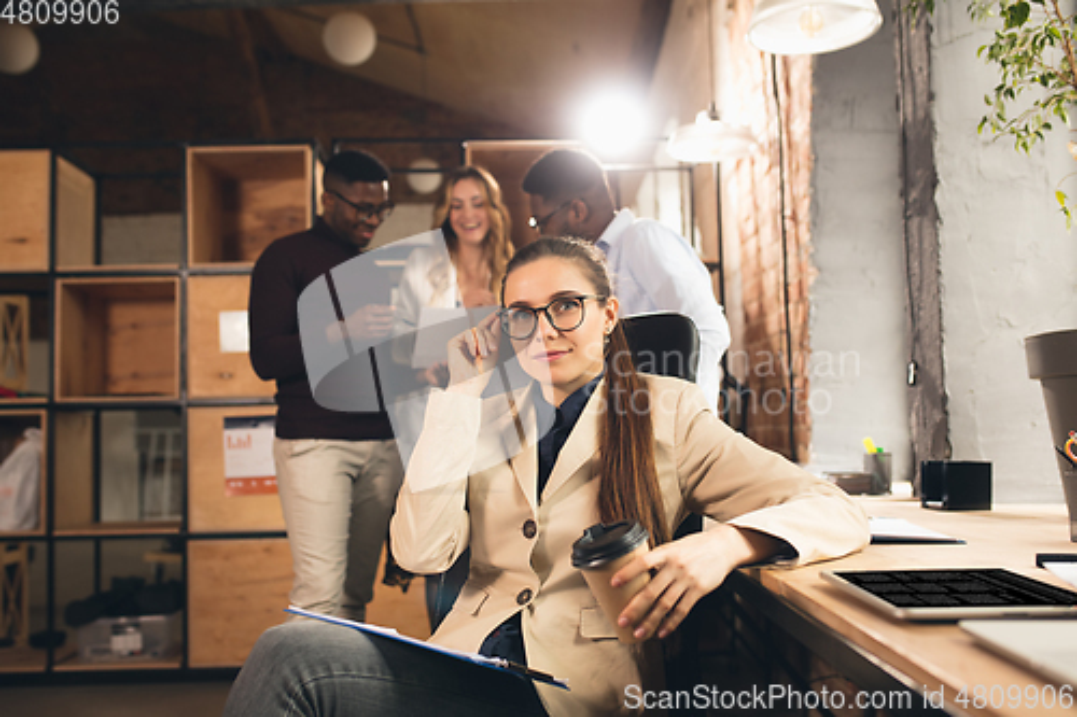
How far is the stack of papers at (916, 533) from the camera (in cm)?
107.6
